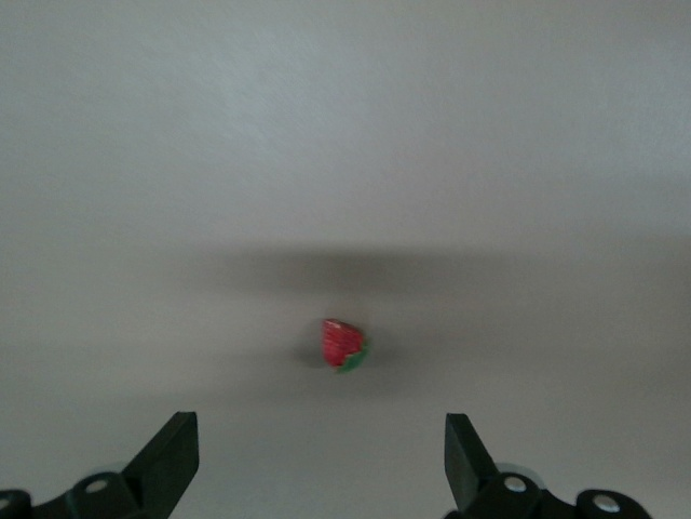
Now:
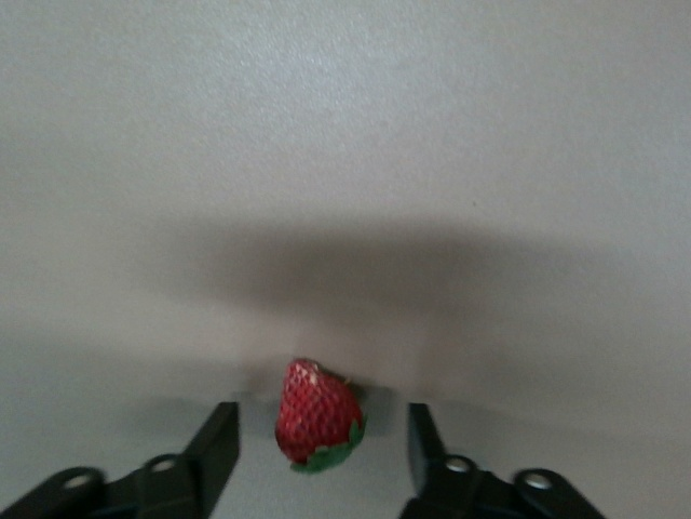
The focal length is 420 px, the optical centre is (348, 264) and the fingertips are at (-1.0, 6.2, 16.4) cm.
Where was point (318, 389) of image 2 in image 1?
[342, 330]
